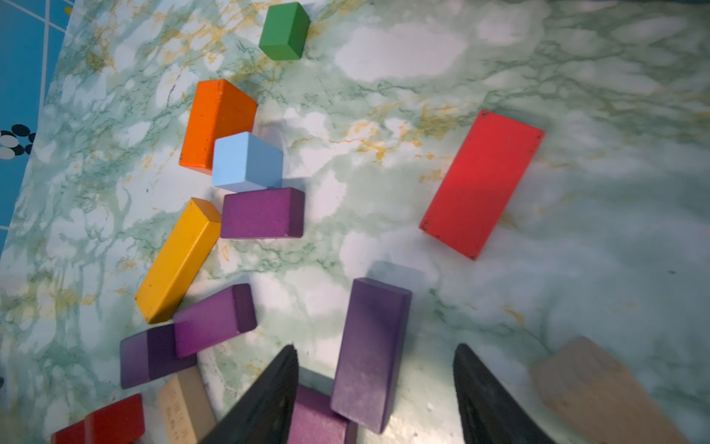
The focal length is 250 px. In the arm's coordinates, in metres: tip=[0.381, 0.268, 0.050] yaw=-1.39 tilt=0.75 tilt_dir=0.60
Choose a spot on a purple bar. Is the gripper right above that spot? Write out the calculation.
Purple bar: at (370, 337)
Where the gripper would land: (387, 343)
Offset right in the picture ≈ -0.009 m
Offset up in the picture ≈ 0.002 m
Picture right, in the arm's axes = (cos(yaw), sin(yaw)) = (cos(-1.39), sin(-1.39)) = (0.180, -0.984)
Picture up, in the arm's axes = (-sin(yaw), cos(yaw)) = (0.984, 0.180)
Move = offset right × picture right + offset up × picture up = -0.009 × (0.180, -0.984) + 0.002 × (0.984, 0.180) = (0.000, 0.009) m
New position = tip + move = (0.381, 0.268) + (0.000, 0.009) = (0.381, 0.277) m
Length of the move = √(0.000² + 0.009²) = 0.009 m
Lined up (within 0.02 m)? 0.009 < 0.02, so yes
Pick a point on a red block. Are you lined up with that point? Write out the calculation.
Red block: at (482, 184)
Where the gripper would land: (387, 343)
Offset right in the picture ≈ 0.046 m
Offset up in the picture ≈ 0.067 m
Picture right, in the arm's axes = (cos(yaw), sin(yaw)) = (cos(-1.39), sin(-1.39)) = (0.180, -0.984)
Picture up, in the arm's axes = (-sin(yaw), cos(yaw)) = (0.984, 0.180)
Move = offset right × picture right + offset up × picture up = 0.046 × (0.180, -0.984) + 0.067 × (0.984, 0.180) = (0.074, -0.033) m
New position = tip + move = (0.381, 0.268) + (0.074, -0.033) = (0.455, 0.235) m
Length of the move = √(0.074² + (-0.033)²) = 0.081 m
Lined up (within 0.02 m)? 0.081 ≥ 0.02, so no
